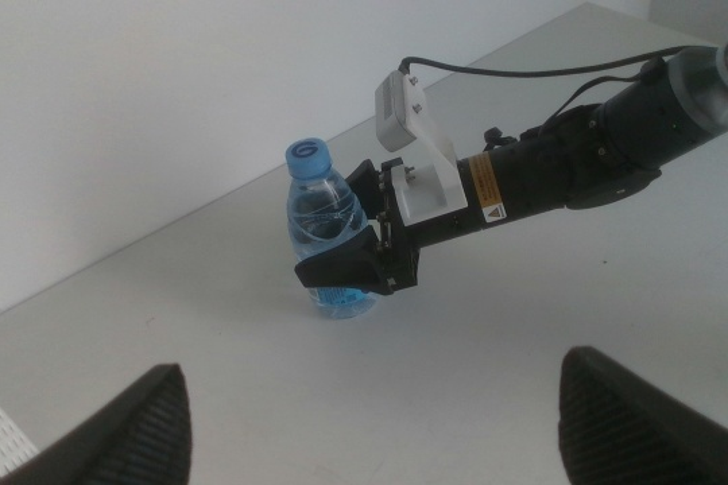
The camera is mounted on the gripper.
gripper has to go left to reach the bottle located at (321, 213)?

yes

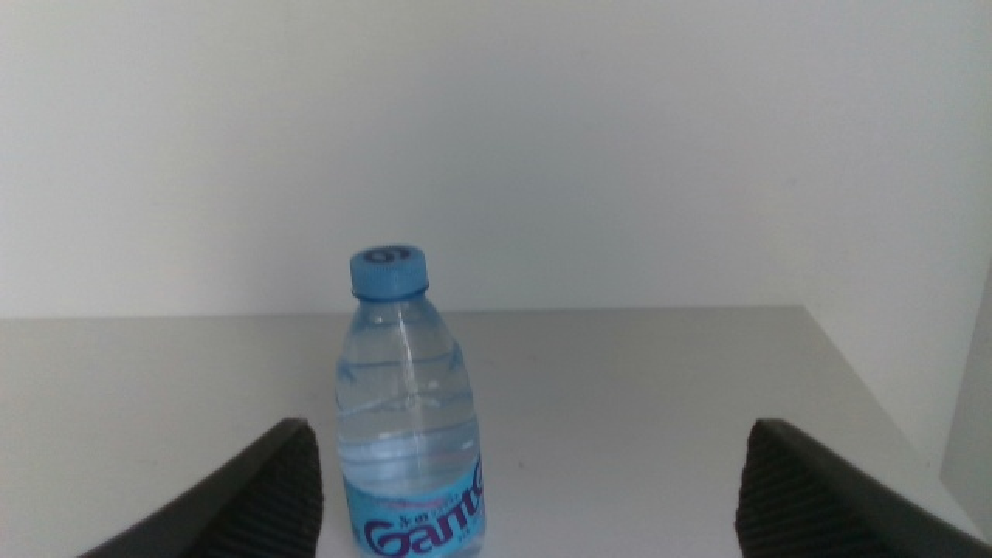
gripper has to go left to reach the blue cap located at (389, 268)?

yes

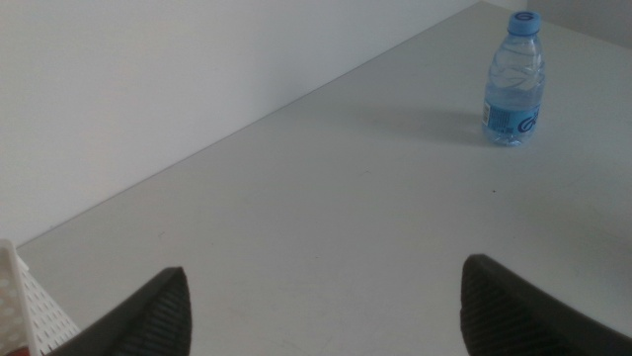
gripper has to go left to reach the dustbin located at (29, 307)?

yes

